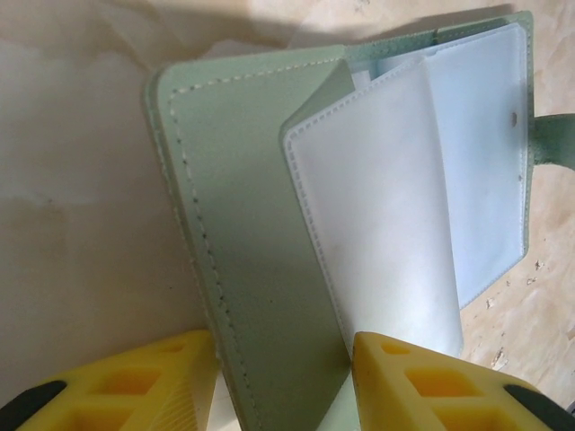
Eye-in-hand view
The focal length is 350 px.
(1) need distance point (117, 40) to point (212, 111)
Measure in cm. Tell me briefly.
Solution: About 2.6 cm apart.
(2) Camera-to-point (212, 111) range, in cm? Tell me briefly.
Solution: 6.5 cm, roughly.
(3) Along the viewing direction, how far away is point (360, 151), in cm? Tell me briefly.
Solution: Estimated at 8.9 cm.
